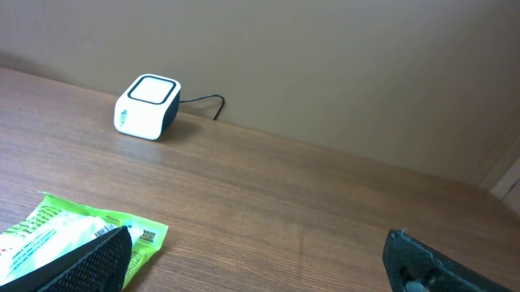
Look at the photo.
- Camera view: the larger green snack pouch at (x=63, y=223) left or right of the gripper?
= left
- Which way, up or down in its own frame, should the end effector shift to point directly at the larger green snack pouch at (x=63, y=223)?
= Down.
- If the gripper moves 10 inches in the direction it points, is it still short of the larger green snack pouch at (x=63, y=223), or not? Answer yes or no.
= No.
